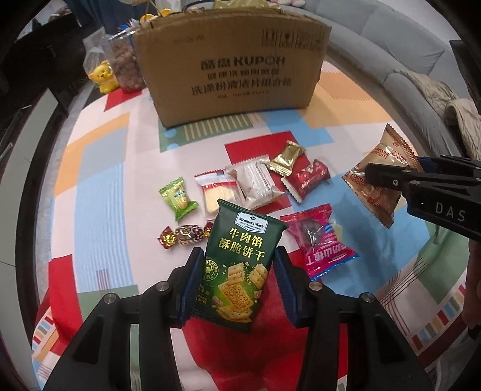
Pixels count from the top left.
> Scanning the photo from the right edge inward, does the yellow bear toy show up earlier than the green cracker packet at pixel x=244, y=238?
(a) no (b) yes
a
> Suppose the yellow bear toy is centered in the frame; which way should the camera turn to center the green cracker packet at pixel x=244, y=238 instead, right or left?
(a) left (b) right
b
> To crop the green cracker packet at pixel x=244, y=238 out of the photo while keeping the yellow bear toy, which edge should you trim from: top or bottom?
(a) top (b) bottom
b
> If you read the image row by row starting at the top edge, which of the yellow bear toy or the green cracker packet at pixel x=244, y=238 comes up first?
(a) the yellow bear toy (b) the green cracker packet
a
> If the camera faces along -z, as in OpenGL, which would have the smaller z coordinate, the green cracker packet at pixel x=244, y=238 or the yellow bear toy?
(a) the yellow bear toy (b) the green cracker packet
a
